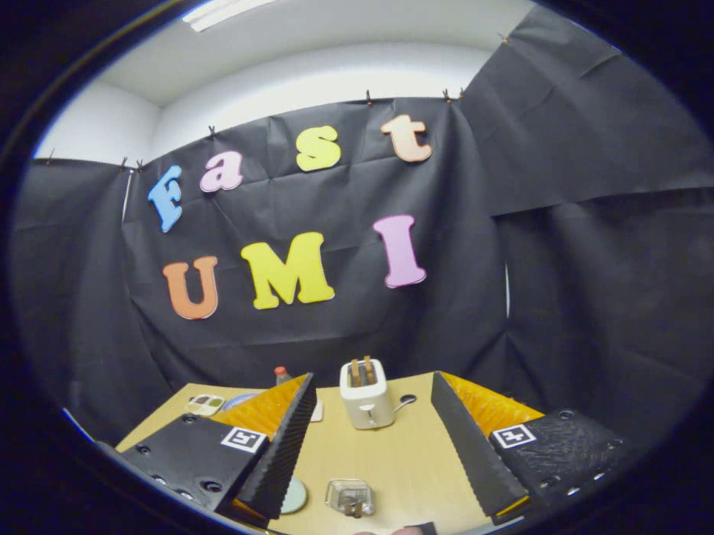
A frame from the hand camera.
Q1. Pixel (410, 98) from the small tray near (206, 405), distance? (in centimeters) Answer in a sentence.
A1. The real-world distance between pixel (410, 98) and the small tray near (206, 405) is approximately 184.8 cm.

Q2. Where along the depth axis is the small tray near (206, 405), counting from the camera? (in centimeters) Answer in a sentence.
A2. The small tray near (206, 405) lies at roughly 66.7 cm from the camera.

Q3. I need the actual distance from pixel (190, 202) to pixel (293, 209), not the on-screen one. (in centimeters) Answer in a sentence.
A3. The distance separating pixel (190, 202) and pixel (293, 209) is roughly 57.2 cm.

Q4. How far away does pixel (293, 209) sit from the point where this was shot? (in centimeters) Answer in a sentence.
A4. Pixel (293, 209) is at a depth of 99.0 cm.

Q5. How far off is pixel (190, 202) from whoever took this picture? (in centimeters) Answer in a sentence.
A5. Relative to the camera, pixel (190, 202) sits at a depth of 98.0 cm.

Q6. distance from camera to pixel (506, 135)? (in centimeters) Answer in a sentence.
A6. The depth at pixel (506, 135) is 65.8 cm.

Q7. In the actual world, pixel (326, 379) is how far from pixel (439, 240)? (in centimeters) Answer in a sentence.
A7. Pixel (326, 379) and pixel (439, 240) sit about 82.9 cm from each other.

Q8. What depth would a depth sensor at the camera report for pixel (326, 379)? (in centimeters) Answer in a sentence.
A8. Measured from the camera, pixel (326, 379) is 96.2 cm away.

